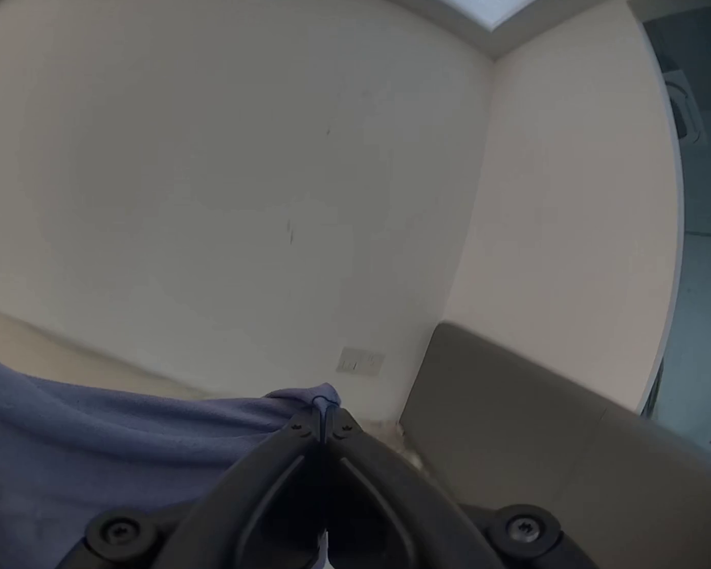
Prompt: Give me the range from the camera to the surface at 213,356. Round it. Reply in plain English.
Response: I'd say 36 inches.

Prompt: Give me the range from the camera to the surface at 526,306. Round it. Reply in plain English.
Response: I'd say 32 inches.

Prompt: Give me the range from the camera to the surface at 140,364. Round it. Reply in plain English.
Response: I'd say 33 inches.

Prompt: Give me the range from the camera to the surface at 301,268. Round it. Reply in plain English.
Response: I'd say 38 inches.

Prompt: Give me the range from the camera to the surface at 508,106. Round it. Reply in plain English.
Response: I'd say 40 inches.

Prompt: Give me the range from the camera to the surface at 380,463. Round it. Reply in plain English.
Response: I'd say 3 inches.

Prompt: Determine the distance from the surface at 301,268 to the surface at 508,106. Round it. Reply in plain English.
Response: I'd say 44 inches.

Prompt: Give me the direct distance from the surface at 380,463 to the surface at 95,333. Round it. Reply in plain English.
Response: Looks like 47 inches.

